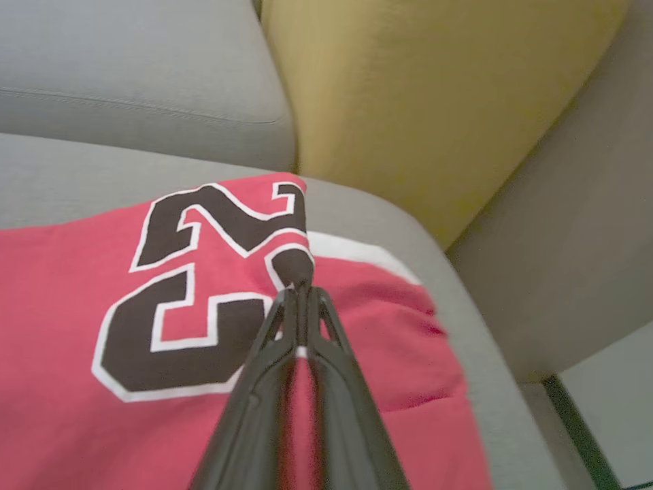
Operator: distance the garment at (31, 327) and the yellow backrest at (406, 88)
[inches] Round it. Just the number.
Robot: 17
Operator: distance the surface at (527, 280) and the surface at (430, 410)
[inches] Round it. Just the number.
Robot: 19
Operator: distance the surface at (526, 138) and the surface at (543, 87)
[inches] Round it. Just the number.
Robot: 3
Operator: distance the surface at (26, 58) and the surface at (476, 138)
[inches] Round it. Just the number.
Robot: 23
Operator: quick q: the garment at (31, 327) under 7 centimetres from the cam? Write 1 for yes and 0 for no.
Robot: 0
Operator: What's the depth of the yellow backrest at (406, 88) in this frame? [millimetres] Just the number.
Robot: 426
